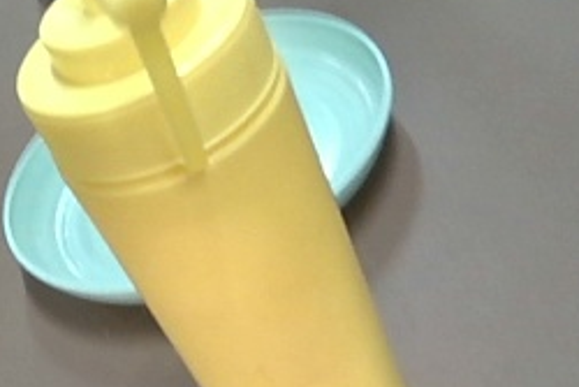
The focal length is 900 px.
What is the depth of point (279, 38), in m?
0.476
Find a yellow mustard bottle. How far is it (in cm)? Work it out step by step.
Position in the image: (281, 297)
Opposite edges: (100, 229), (303, 128)
Size in pixels = sqrt((303 - 100)^2 + (229 - 128)^2) = 227 px
True size ≈ 5.6 cm
Distance from the camera = focal length * true size / size in pixels = 900 * 5.6 / 227 = 22.2 cm
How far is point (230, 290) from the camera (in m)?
0.232
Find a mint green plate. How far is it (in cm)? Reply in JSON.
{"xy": [334, 61], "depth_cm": 45.0}
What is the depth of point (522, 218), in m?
0.352
